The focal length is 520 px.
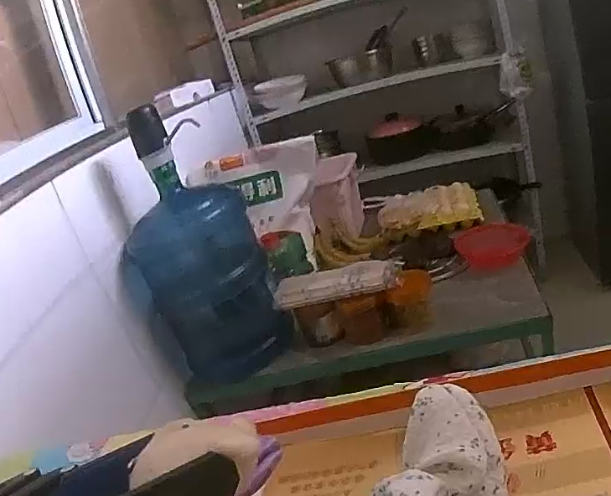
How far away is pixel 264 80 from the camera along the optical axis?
2191mm

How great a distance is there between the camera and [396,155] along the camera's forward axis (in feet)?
6.481

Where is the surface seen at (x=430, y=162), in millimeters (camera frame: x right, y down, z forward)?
(461, -340, 1925)

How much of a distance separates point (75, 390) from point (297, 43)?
1.755 meters

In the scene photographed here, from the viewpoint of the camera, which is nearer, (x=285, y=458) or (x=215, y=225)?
(x=285, y=458)

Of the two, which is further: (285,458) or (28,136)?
(28,136)

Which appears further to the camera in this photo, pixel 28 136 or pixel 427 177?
pixel 427 177

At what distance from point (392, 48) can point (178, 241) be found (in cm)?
146.0

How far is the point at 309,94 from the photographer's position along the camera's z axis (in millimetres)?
2122

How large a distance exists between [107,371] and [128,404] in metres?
0.081

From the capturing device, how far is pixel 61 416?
2.469 ft

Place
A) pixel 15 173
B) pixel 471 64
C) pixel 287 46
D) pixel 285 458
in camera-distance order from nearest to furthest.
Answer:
pixel 285 458
pixel 15 173
pixel 471 64
pixel 287 46

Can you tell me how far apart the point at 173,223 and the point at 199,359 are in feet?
1.046

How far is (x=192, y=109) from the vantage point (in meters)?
1.564

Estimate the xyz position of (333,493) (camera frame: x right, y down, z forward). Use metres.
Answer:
(0.016, 0.167, 0.323)

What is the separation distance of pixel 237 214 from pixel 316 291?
22.7 centimetres

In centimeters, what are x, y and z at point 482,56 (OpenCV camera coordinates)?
(66.5, -82.1, 193.3)

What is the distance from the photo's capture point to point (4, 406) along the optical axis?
64.7 centimetres

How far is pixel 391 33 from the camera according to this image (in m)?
2.042

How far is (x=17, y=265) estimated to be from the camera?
761mm

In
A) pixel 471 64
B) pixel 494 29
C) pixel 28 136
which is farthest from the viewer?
pixel 494 29

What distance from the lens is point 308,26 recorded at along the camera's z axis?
6.852ft

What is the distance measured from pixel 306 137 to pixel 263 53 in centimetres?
101.3
